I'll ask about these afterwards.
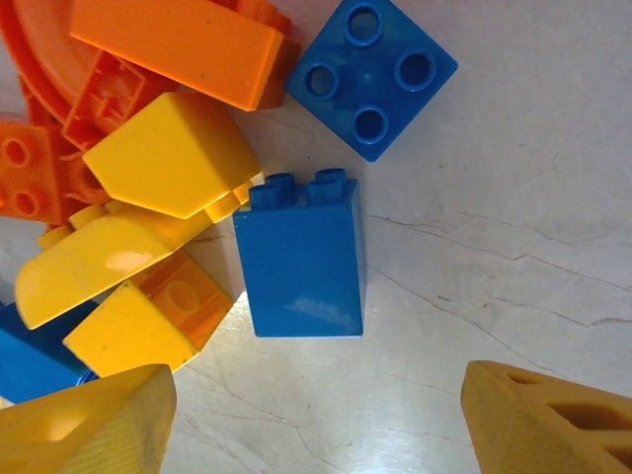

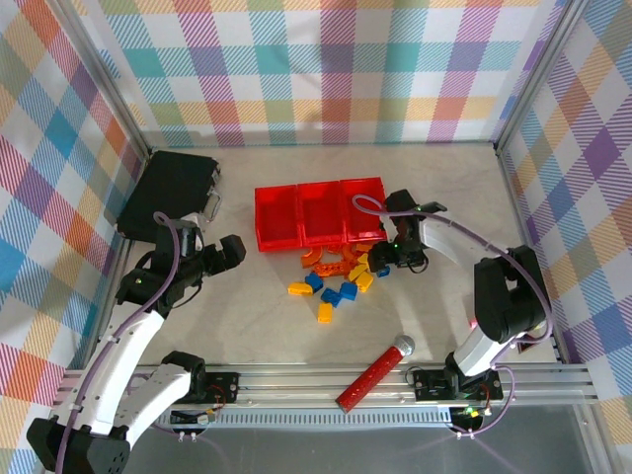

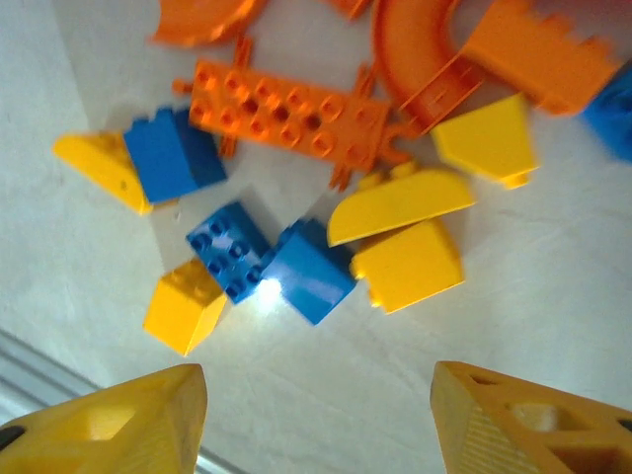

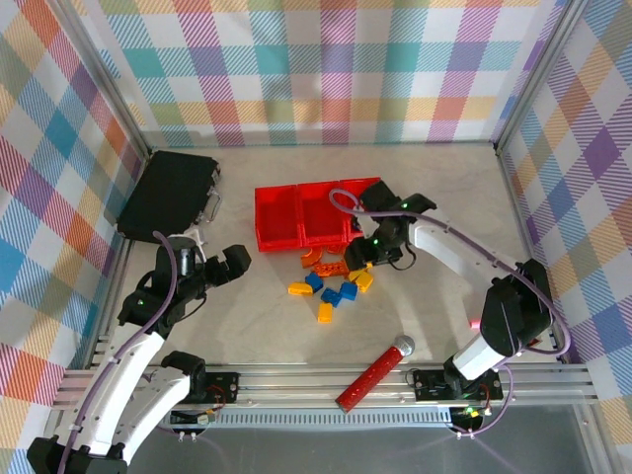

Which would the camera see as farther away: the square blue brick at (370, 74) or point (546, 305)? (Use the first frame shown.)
point (546, 305)
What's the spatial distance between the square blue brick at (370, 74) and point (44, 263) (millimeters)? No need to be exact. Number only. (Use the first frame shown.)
109
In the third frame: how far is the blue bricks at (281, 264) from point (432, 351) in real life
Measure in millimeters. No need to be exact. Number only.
97
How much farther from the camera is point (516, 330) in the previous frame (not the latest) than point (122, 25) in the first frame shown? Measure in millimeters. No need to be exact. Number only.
105
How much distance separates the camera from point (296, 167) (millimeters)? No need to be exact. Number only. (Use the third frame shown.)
205
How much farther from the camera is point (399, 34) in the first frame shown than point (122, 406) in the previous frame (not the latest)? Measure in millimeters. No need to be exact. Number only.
20
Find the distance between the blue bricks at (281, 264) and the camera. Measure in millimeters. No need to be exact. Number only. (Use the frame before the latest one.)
188
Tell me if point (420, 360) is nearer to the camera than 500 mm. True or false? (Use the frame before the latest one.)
true
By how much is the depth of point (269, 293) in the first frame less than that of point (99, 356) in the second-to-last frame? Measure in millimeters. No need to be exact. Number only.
182
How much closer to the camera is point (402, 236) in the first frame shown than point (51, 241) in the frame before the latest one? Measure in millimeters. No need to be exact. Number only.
144
